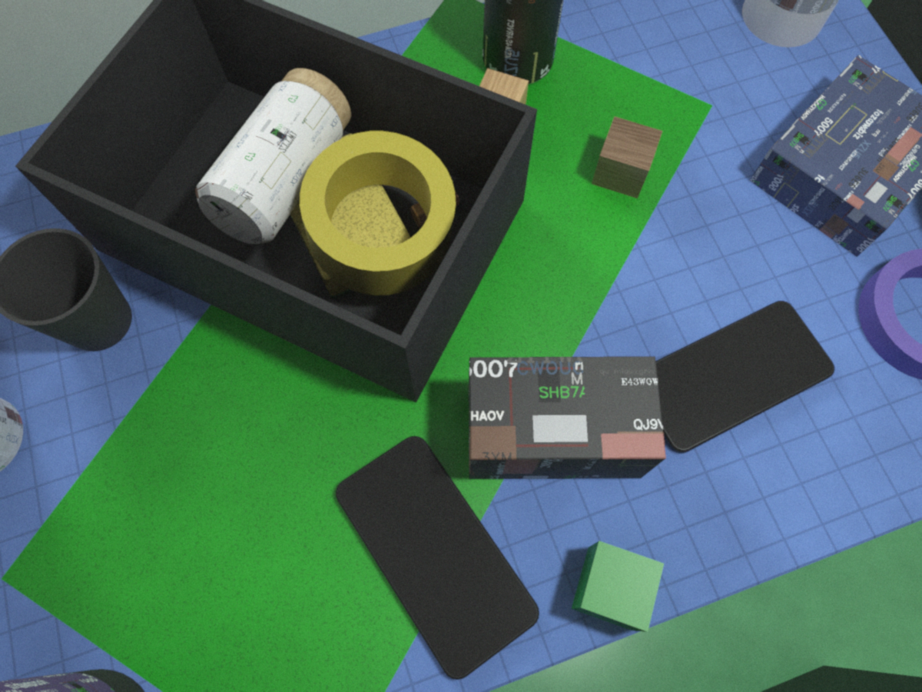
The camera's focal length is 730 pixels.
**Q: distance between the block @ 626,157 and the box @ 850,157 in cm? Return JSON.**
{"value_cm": 17.8}

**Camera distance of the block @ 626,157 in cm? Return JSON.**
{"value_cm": 59.3}

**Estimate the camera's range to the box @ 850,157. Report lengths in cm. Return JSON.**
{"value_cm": 58.6}

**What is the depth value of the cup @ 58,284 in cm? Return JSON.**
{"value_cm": 56.5}

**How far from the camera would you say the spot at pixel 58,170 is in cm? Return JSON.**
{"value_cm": 52.6}

